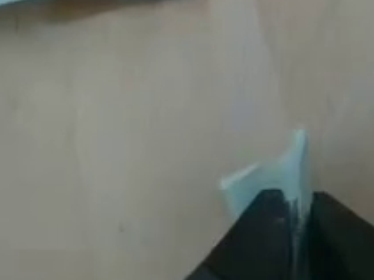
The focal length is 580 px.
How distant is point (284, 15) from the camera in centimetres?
11.5

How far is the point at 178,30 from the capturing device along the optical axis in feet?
0.384

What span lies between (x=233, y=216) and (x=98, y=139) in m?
0.031

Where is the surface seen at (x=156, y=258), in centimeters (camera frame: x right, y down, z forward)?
(-0.5, 2.2, 11.1)

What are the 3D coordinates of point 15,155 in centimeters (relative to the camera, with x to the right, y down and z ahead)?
(-3.4, 0.3, 11.7)

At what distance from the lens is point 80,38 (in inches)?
4.69

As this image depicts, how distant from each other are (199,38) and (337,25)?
0.092 feet

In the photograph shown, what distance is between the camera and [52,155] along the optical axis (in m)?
0.117

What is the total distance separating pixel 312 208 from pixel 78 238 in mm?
46

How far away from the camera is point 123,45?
0.118m

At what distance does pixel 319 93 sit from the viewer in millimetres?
112

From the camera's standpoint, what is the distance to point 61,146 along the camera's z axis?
0.382 feet

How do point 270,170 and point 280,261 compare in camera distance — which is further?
point 270,170

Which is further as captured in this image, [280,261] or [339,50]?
[339,50]

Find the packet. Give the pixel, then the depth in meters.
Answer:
[289, 169], 0.108 meters

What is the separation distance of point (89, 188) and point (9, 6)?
4.2cm

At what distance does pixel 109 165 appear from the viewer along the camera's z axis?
115 millimetres
